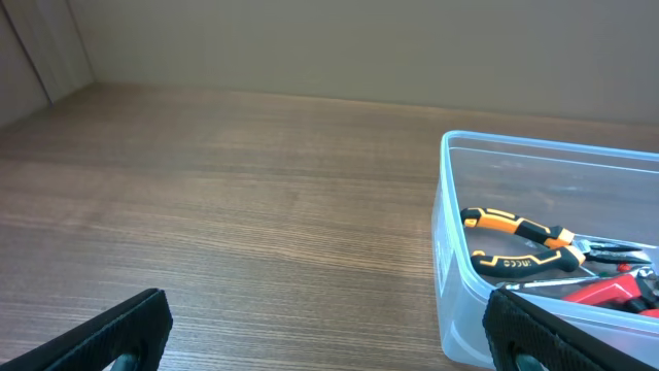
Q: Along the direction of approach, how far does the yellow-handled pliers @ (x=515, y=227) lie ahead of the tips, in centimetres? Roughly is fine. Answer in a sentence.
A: Along the tool axis, the yellow-handled pliers @ (x=515, y=227) sits beyond the tool tip by 21 centimetres.
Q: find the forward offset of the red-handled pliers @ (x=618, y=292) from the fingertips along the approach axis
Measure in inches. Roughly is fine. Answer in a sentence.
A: Counting only the direction the gripper points, the red-handled pliers @ (x=618, y=292) is ahead of the jaw tips by 5 inches.
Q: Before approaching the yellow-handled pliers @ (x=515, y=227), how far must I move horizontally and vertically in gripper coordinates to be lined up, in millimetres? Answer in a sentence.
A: To center the yellow-handled pliers @ (x=515, y=227) on the tool axis, the gripper moves 184 millimetres to the right and 109 millimetres down.
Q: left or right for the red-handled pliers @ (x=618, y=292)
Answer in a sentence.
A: Compared with the jaws, the red-handled pliers @ (x=618, y=292) is off to the right.
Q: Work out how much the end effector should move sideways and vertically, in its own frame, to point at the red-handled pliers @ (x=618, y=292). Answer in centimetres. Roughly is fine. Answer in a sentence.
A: The sideways and vertical offset from the gripper's axis to the red-handled pliers @ (x=618, y=292) is 23 centimetres to the right and 12 centimetres down.
